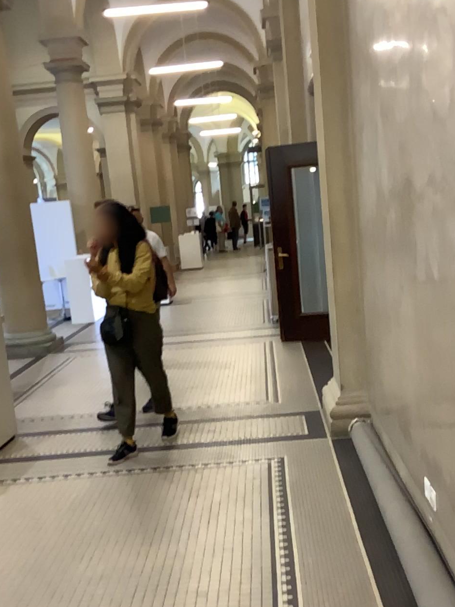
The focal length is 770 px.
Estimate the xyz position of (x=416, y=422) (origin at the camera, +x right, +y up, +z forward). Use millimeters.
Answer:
(845, -531, 3388)

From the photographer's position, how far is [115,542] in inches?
145

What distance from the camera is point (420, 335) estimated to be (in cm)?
314

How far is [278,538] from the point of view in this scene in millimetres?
3543

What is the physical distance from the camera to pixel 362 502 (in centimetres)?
388

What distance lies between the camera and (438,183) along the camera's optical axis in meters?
2.60

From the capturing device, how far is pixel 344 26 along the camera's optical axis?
4.27 metres

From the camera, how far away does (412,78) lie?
287 cm

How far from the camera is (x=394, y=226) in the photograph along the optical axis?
11.9 feet

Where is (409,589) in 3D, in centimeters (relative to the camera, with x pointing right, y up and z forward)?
(70, -109, 287)

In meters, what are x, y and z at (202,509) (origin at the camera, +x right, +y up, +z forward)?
(-0.13, -1.08, 3.99)

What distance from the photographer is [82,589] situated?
3.23 m
